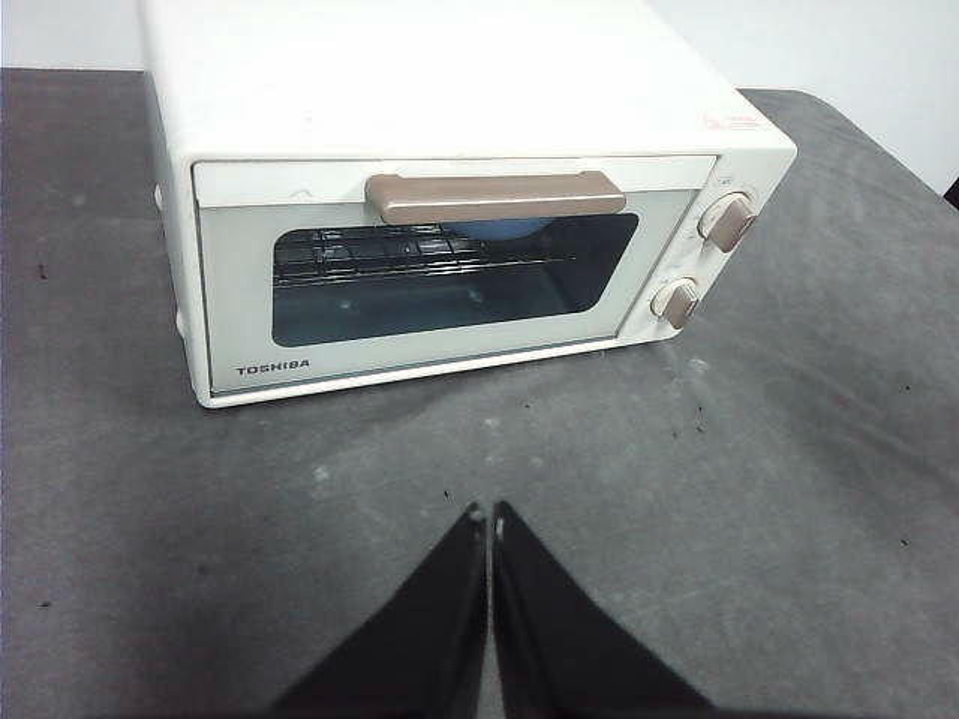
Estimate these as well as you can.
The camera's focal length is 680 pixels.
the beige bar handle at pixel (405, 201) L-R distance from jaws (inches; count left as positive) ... 1.6
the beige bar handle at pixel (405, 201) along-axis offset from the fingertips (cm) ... 20.6
